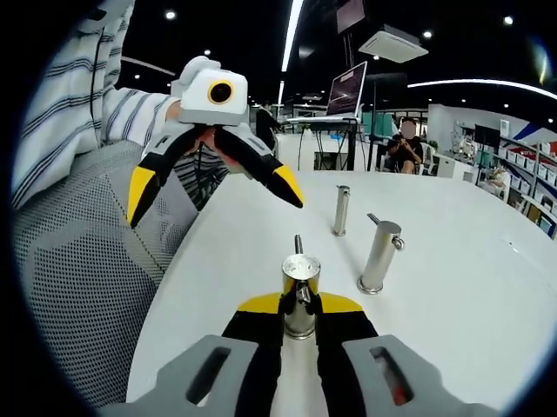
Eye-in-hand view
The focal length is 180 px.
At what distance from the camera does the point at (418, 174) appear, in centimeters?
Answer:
186.5
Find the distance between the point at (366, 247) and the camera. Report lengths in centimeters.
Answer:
20.7
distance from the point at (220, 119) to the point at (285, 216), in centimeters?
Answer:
16.6
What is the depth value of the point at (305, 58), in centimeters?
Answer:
294.9
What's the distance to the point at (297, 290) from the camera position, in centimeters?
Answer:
9.0
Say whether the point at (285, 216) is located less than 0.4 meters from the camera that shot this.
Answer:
yes
